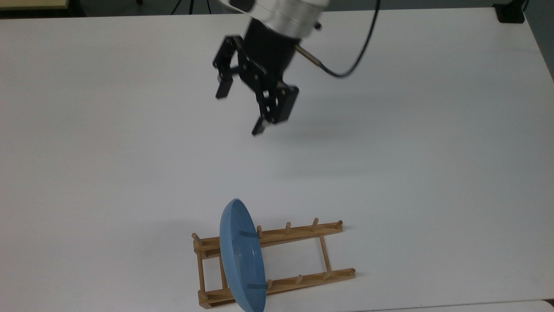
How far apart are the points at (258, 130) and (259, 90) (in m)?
0.066
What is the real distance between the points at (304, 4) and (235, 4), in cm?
8.5
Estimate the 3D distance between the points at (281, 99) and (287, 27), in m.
0.100
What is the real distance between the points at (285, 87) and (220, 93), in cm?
13.6
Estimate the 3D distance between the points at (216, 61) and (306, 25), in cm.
17.5
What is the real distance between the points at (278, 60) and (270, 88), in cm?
4.6
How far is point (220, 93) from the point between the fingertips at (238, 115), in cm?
4.5
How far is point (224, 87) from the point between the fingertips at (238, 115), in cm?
4.9
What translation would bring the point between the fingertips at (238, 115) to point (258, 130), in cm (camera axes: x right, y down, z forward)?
3.4, 2.6, -2.9
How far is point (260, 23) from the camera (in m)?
0.507
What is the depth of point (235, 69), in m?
0.573
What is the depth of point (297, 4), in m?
0.461
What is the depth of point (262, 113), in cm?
56.8
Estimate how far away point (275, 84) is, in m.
0.543
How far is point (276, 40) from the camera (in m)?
0.497
